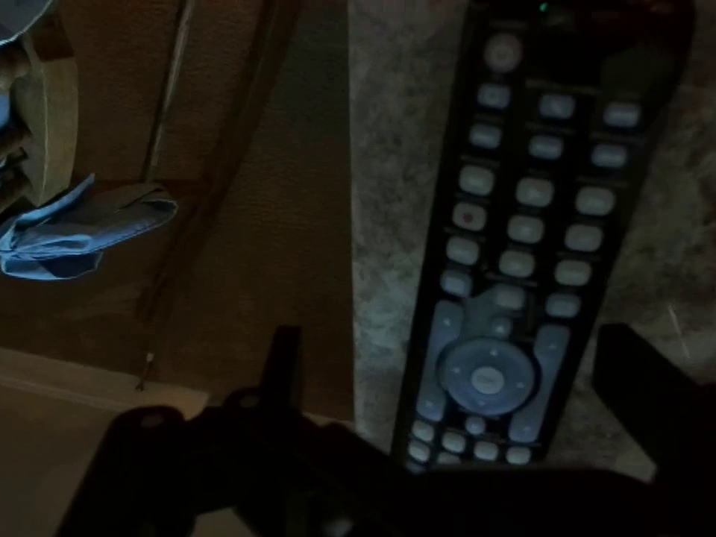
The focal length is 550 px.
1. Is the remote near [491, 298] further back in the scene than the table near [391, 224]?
No
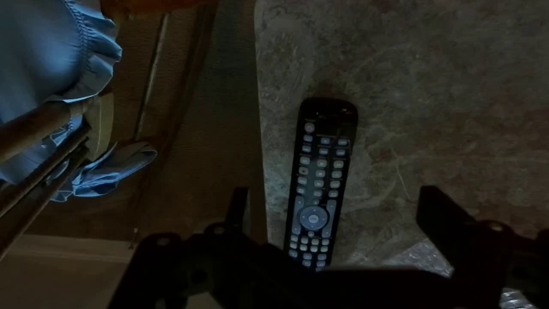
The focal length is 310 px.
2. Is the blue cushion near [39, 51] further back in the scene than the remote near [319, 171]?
Yes
